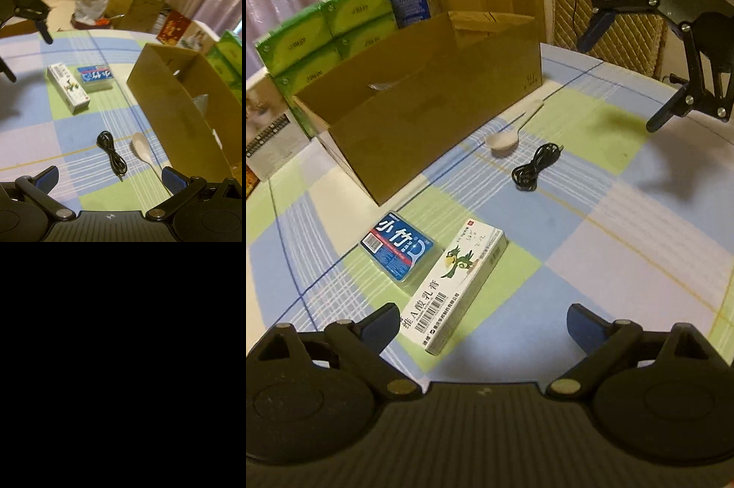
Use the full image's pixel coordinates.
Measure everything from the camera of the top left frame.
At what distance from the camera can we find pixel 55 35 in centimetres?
40.1

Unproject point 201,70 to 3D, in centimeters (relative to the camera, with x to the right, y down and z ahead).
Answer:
(22.6, -14.3, 38.5)

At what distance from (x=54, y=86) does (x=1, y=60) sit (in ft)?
0.459

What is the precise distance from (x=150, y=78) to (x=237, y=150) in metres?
0.305

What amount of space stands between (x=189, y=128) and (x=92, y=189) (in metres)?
0.190

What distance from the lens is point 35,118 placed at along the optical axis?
25.5 centimetres

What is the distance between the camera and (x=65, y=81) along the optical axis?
11.18 inches

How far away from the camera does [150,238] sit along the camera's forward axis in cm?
4.2

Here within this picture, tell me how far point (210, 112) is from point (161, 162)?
0.228m

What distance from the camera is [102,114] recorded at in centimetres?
30.9

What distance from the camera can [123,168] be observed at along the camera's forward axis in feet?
0.852

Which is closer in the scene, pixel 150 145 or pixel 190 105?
pixel 190 105

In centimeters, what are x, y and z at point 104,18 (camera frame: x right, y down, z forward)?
(-11.1, -76.3, 98.5)

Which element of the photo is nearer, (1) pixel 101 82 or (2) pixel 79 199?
(2) pixel 79 199

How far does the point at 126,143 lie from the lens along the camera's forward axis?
0.295m

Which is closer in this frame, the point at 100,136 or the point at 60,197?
the point at 60,197

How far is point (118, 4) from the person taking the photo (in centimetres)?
92.6
